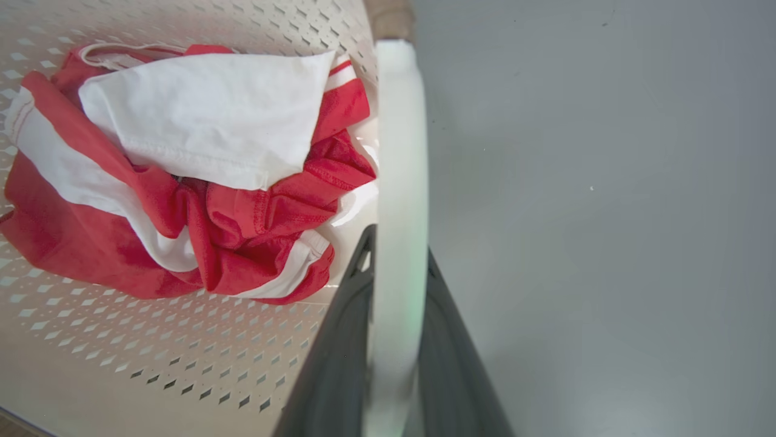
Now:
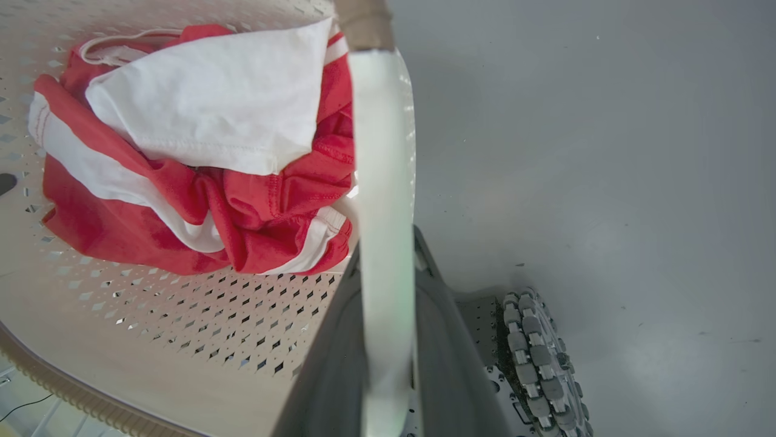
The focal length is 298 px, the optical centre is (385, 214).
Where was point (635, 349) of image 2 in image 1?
out of view
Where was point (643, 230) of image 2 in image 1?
out of view
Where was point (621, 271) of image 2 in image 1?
out of view
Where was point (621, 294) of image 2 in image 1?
out of view
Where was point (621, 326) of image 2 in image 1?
out of view
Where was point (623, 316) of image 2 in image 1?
out of view
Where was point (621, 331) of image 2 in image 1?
out of view
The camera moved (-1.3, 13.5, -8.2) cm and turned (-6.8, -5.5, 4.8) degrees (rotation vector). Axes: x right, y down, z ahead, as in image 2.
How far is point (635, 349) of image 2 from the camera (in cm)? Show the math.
In image 1: out of view, so can't triangulate
Depth ≈ 31.3 cm
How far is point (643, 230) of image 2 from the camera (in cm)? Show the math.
In image 1: out of view, so can't triangulate
Depth ≈ 26.6 cm
